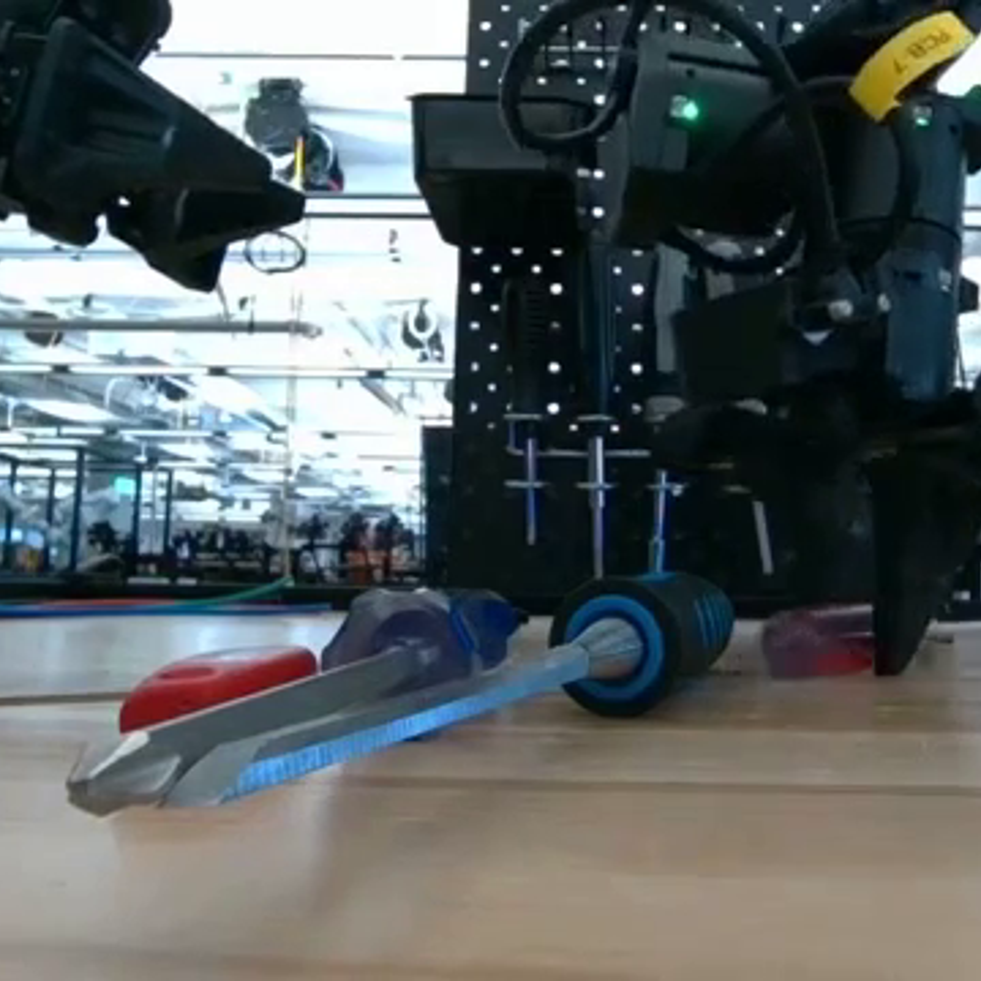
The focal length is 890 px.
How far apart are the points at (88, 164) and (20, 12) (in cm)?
7.5
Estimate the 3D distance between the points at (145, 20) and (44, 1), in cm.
4.7
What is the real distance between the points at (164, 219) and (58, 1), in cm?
8.2
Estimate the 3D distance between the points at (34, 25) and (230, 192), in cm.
8.6
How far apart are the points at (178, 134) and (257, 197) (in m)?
0.04
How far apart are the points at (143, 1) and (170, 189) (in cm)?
10.7
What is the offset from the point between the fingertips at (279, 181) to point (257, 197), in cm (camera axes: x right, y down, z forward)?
-1.4, 0.1, 1.6
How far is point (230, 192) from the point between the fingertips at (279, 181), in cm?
3.3
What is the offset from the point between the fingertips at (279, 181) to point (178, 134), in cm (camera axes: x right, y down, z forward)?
-2.9, -0.9, -2.0
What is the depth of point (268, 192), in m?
0.34
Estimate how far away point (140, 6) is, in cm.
36.0
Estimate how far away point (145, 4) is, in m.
0.36
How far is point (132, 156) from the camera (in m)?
0.31
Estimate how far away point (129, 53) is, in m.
0.37
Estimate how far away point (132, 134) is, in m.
0.31
